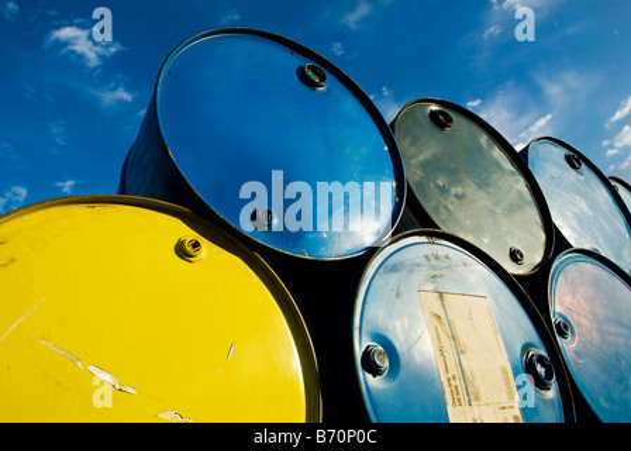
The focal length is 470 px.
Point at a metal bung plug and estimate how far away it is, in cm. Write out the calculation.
Pixel: (540, 369)
Opposite edges: (528, 351), (550, 388)
Apparent size = √((550 - 528)² + (388 - 351)²) = 43 px
True size ≈ 7.3 cm
Depth = focal length · true size / apparent size = 470 · 7.3 / 43 = 79.8 cm
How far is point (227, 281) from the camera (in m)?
0.591
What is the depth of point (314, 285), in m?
0.742
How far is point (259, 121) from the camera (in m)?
0.748
